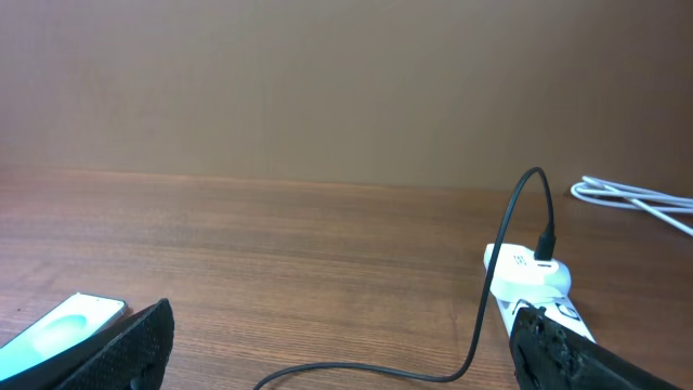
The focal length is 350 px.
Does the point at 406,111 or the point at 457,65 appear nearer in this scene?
the point at 457,65

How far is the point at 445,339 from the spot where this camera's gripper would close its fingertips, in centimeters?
26.5

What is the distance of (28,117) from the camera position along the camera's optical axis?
66.8cm

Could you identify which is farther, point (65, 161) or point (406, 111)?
point (65, 161)

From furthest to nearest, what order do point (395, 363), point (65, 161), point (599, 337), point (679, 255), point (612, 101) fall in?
point (65, 161)
point (612, 101)
point (679, 255)
point (599, 337)
point (395, 363)

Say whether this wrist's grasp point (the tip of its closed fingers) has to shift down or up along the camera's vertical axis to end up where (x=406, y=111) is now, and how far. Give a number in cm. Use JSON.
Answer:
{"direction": "up", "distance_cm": 17.3}

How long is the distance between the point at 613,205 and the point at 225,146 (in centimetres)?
66.8

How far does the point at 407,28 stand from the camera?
53.0cm

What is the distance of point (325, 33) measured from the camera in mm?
546

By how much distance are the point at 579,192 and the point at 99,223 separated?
0.763 meters

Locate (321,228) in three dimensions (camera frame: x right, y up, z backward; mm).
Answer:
(-31, -49, -504)

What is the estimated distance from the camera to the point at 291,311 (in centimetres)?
35.4

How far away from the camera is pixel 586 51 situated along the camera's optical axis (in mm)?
517

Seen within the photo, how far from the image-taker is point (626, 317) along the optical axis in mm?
347

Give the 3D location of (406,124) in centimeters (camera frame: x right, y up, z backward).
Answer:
(10.7, 11.8, -59.3)

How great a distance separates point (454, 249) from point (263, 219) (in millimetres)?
273

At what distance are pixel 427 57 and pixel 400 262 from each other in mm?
323

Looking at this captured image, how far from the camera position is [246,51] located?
57.1cm

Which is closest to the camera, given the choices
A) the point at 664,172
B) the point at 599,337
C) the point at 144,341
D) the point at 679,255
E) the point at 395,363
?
the point at 144,341

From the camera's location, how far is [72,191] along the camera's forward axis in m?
0.614

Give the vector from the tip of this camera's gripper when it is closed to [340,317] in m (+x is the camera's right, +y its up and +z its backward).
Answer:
(-0.002, -0.087, -0.252)

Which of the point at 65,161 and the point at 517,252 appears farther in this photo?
the point at 65,161

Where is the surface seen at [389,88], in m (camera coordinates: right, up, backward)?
(0.075, 0.172, -0.571)

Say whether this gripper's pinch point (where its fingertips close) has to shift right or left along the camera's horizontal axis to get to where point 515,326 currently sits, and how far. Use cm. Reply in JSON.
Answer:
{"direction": "right", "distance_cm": 4.7}

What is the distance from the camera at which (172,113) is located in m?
0.631

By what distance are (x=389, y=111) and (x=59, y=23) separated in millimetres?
574

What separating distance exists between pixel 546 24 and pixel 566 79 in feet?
0.298
